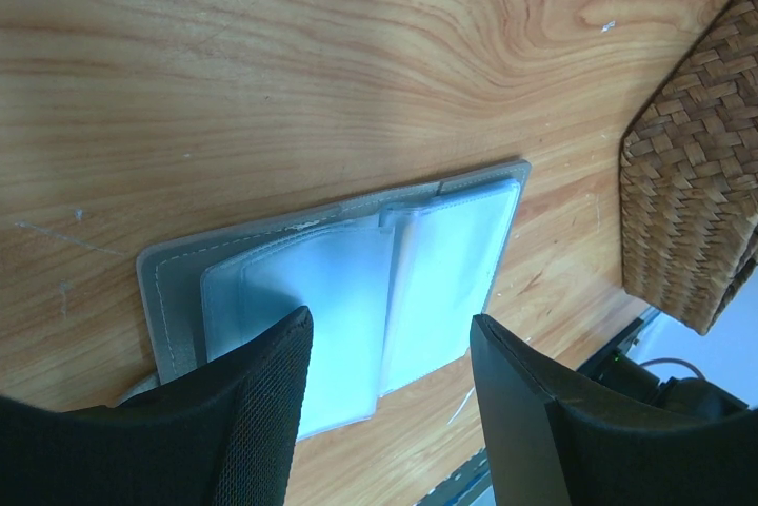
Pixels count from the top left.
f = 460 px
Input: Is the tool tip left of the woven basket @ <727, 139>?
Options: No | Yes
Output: Yes
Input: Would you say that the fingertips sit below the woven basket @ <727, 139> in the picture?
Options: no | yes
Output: yes
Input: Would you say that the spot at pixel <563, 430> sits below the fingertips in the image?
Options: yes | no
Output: yes
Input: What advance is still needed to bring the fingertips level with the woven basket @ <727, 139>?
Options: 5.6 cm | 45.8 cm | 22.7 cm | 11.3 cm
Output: 11.3 cm
